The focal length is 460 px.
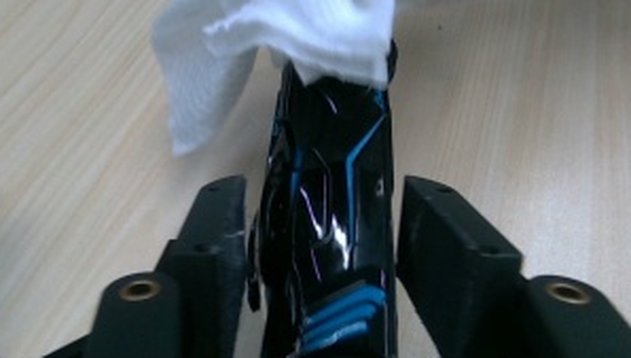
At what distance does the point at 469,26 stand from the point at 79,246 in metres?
0.195

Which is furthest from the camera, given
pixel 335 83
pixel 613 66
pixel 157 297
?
pixel 613 66

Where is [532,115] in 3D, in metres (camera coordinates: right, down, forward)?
(0.086, -0.025, 0.189)

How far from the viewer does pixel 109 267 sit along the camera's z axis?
161 millimetres

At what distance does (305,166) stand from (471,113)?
0.408 ft

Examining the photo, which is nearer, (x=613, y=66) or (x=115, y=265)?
(x=115, y=265)

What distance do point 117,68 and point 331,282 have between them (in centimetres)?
18.8

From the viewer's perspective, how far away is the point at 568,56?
0.207 meters

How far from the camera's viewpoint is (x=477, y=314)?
0.073 m

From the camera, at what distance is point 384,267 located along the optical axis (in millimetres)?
81

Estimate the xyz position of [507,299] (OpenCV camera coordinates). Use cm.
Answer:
(2.9, 1.9, 7.2)

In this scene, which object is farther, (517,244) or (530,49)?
(530,49)

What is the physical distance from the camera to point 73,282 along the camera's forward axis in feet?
0.522

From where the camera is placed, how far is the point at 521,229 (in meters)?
0.162

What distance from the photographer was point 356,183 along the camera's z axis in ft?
0.287

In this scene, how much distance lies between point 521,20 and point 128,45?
7.59 inches

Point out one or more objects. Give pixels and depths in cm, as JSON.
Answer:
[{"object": "white wipe", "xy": [291, 1], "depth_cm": 10.0}]

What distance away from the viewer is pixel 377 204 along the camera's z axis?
0.086 metres
